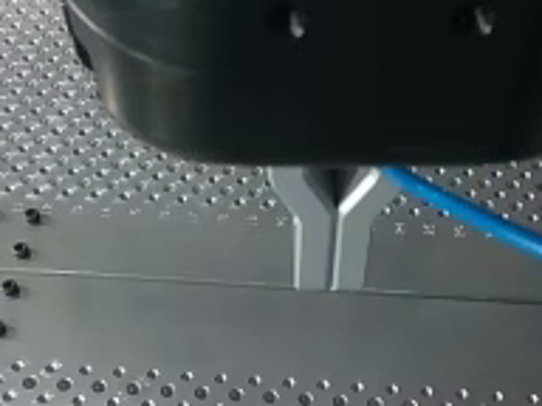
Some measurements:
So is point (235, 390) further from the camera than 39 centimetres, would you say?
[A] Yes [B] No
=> A
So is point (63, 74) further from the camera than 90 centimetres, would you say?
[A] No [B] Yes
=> A
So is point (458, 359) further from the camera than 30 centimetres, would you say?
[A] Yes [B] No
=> A
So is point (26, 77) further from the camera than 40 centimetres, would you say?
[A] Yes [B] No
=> A
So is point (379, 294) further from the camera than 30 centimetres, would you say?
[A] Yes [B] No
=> A
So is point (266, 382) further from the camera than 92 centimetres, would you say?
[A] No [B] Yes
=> A
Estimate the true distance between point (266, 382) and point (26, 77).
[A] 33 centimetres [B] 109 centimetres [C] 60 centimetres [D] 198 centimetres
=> A
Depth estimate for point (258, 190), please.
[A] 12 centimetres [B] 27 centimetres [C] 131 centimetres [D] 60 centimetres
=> D
